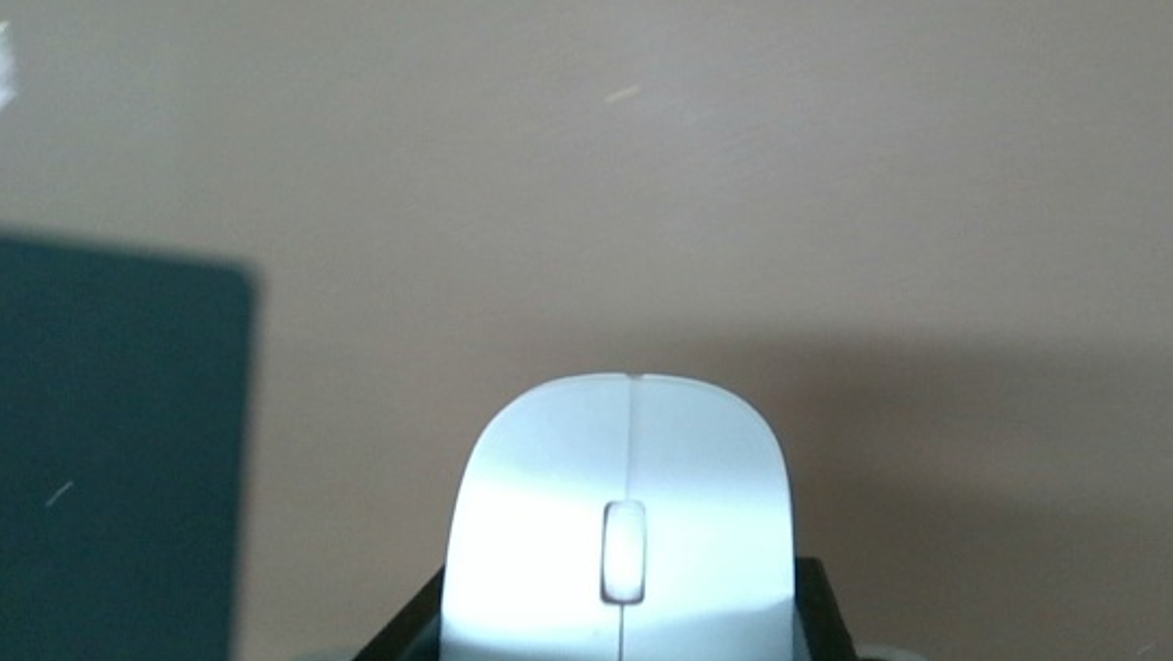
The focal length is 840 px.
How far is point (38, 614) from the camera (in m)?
0.354
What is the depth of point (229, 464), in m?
0.337
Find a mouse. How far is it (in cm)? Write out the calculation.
Position in the image: (617, 585)
Endpoints: (444, 583), (793, 583)
Size in the image = 793 - 444 = 349 px
Real size ≈ 5.7 cm
Distance = focal length × real size / size in the image = 840 × 5.7 / 349 = 13.7 cm
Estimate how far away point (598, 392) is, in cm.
14.4
